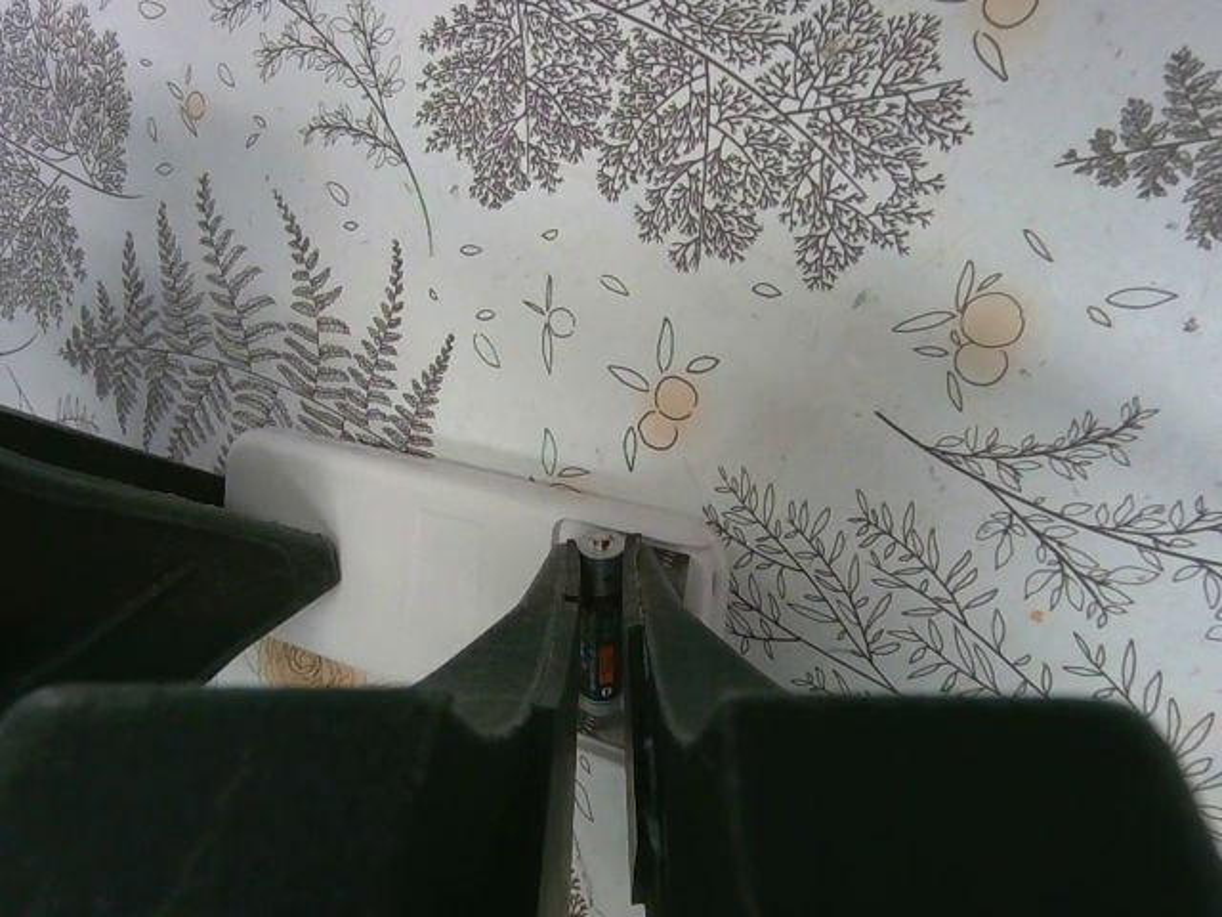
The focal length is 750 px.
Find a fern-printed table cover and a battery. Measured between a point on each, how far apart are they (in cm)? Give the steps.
Fern-printed table cover: at (829, 277), depth ≈ 14.2 cm
Battery: at (600, 610), depth ≈ 14.5 cm
Gap across the image ≈ 7.7 cm
Depth gap = 14.5 − 14.2 = 0.3 cm
Straight-line distance = √(gap across the image² + depth gap²) = √(7.7² + 0.3²) = 7.7 cm
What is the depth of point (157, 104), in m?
0.214
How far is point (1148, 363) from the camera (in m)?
0.122
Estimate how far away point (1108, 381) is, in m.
0.125
